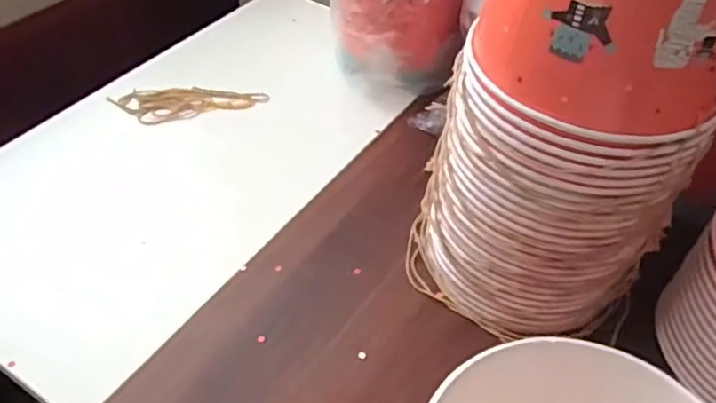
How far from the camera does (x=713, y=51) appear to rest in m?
0.326

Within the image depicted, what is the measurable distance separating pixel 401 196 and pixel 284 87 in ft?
0.984

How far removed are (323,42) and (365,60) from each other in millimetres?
173

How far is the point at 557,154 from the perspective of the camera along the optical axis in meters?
0.375

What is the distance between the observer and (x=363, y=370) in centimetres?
45.6

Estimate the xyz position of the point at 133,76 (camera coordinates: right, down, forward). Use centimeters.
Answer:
(-25.9, -14.4, 70.9)

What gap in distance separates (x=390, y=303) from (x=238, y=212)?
1.032 feet

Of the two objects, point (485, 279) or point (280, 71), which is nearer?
point (485, 279)

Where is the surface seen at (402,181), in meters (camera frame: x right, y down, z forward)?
(0.044, -0.020, 0.606)

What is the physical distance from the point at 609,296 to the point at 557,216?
12.0 centimetres

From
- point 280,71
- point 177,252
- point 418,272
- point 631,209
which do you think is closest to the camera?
point 631,209

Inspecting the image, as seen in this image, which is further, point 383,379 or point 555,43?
point 383,379

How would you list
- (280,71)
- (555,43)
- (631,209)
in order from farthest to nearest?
(280,71), (631,209), (555,43)

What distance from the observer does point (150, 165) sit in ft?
2.278

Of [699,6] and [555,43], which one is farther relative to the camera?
[555,43]

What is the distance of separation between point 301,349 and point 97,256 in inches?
12.35

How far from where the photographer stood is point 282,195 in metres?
0.777

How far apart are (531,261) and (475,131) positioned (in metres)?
0.102

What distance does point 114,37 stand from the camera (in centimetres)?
112.6

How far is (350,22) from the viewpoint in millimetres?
660

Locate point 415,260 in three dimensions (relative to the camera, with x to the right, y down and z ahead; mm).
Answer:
(50, 52, 535)

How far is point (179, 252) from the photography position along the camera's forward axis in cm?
72.3

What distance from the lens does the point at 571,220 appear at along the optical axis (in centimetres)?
40.4
